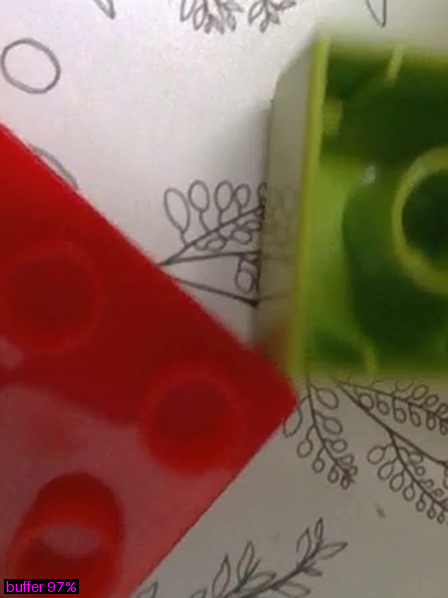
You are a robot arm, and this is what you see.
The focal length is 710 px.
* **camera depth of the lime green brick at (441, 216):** 7.8 cm
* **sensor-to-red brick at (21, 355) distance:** 6.4 cm
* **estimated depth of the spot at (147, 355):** 6.6 cm
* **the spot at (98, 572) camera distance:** 6.6 cm
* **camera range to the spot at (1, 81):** 8.0 cm
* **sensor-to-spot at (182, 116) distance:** 8.3 cm
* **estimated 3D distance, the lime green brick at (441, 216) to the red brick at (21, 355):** 4.6 cm
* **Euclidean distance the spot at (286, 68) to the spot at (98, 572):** 5.8 cm
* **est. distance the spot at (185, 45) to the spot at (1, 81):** 2.1 cm
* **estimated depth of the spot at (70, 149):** 8.2 cm
